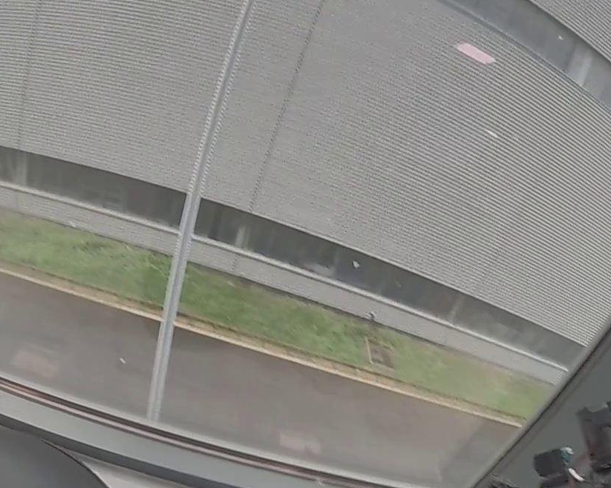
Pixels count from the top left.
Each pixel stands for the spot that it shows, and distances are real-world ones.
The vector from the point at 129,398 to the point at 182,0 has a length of 69.3 cm.
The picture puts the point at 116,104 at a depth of 51.8 cm.
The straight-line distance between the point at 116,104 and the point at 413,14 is 42.3 cm.
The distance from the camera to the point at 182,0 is 48.0 cm.
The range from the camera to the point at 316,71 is 52.1 cm.
